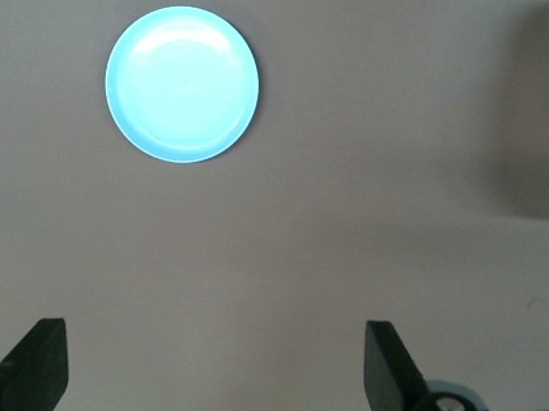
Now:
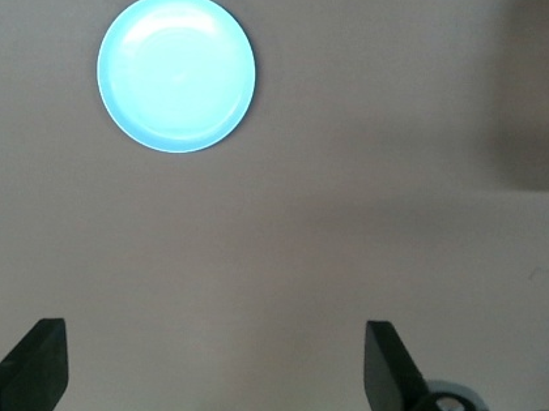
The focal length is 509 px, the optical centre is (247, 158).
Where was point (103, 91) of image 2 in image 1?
[111, 100]
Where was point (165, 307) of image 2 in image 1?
[161, 314]
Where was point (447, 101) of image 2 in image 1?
[449, 124]
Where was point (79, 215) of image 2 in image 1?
[81, 220]
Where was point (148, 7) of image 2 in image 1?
[158, 20]
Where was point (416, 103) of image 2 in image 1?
[417, 125]
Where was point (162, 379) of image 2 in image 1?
[155, 386]
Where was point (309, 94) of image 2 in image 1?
[311, 111]
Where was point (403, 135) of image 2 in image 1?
[403, 155]
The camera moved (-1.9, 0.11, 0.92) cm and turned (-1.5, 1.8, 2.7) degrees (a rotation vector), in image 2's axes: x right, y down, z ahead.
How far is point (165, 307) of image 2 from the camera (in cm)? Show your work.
Match in image 1: (161, 314)
Lens distortion: small
Corrected for the turn = (161, 314) rotated by (1.5, -1.8, -2.7) degrees = (152, 305)
Parallax in x = 152 - 165 = -13 px
Pixels from centre = 152 - 247 = -95 px
Depth = (focal length * move right - pixels from centre * move ahead) / parallax = (509 * (-1.9) - (-95) * 0.92) / (-13) = (-967.1 - (-87.4)) / (-13) = -879.7 / (-13) = 67.7 cm
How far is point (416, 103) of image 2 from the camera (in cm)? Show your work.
Match in image 1: (417, 125)
Lens distortion: small
Corrected for the turn = (417, 125) rotated by (1.5, -1.8, -2.7) degrees = (398, 104)
Parallax in x = 398 - 416 = -18 px
Pixels from centre = 398 - 247 = 151 px
Depth = (focal length * move right - pixels from centre * move ahead) / parallax = (509 * (-1.9) - 151 * 0.92) / (-18) = (-967.1 - 138.92) / (-18) = -1106.02 / (-18) = 61.4 cm
